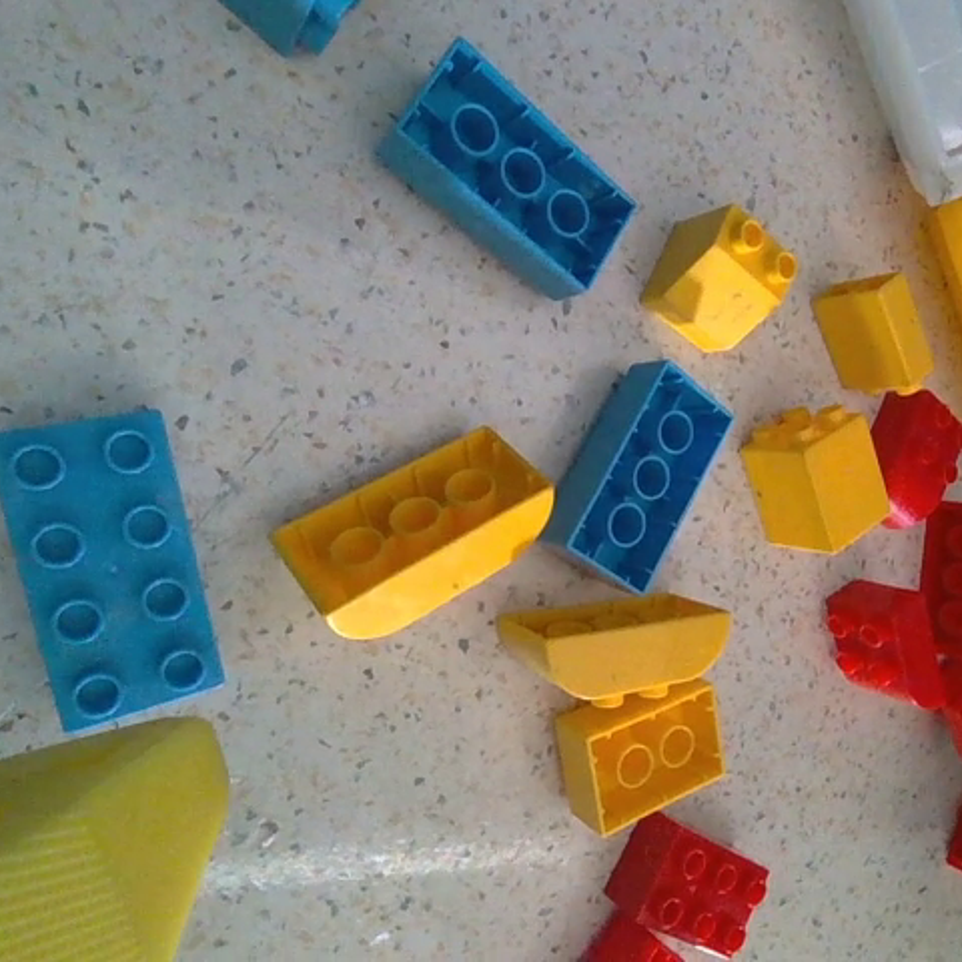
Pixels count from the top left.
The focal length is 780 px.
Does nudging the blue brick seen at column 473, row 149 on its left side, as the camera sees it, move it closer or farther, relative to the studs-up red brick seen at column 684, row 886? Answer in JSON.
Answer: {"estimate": "closer"}
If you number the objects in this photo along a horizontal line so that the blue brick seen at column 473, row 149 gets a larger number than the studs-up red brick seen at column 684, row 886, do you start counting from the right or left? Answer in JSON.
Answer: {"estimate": "right"}
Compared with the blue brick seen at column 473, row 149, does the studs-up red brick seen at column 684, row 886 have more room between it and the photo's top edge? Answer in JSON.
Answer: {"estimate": "yes"}
